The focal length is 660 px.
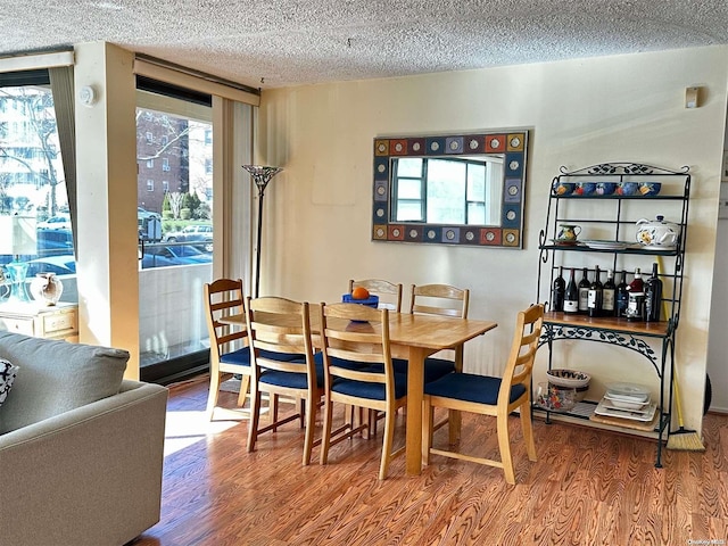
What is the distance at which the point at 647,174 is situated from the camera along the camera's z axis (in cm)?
396

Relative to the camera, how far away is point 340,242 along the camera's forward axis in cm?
507

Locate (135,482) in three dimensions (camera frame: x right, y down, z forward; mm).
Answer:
(-891, 820, 2564)

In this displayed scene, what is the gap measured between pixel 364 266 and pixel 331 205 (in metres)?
0.55

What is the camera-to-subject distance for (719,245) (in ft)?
14.7

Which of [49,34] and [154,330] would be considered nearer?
[49,34]

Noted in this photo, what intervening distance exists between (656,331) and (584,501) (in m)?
1.09

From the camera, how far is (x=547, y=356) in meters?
4.41

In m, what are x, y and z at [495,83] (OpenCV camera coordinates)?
(0.89, -1.28, 4.43)

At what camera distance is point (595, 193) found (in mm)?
4004

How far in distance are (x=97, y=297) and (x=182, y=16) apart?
1.81 meters

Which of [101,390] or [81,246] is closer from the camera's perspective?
[101,390]

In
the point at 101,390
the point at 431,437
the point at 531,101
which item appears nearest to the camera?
the point at 101,390

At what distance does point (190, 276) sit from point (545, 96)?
293 cm

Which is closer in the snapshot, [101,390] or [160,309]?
[101,390]

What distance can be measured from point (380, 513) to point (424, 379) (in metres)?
0.90

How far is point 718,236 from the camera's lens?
447 centimetres

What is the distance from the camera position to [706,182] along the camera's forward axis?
384 centimetres

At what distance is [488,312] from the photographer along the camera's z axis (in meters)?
4.57

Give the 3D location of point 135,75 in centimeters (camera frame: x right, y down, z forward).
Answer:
(-146, -126, 421)

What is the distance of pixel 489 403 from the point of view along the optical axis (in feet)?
10.7

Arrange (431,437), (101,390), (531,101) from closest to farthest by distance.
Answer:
(101,390)
(431,437)
(531,101)

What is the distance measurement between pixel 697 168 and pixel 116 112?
3.52 m
